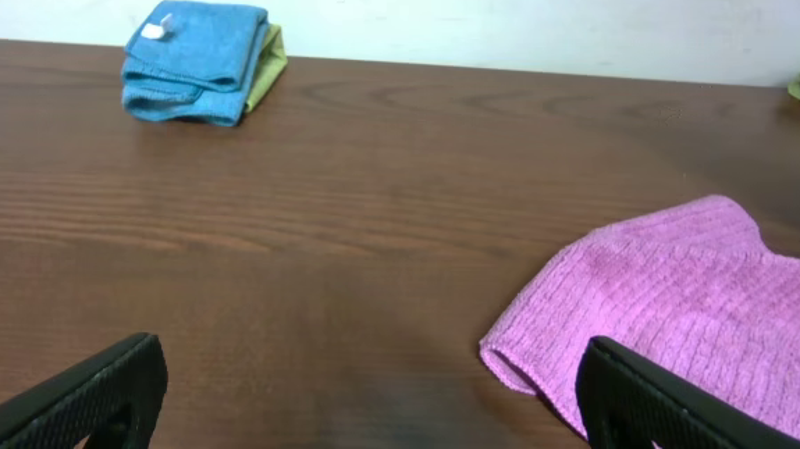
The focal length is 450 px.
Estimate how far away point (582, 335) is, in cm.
28.2
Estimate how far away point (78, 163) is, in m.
0.390
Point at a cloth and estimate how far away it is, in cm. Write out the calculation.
Pixel: (189, 68)
Edge pixels: (127, 58), (254, 67)
Span in pixels = sqrt((254 - 127)^2 + (67 - 58)^2) = 127 px
Real span: about 11.8 cm
Depth = focal length * real span / span in pixels = 450 * 11.8 / 127 = 41.8 cm
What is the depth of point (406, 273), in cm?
32.0
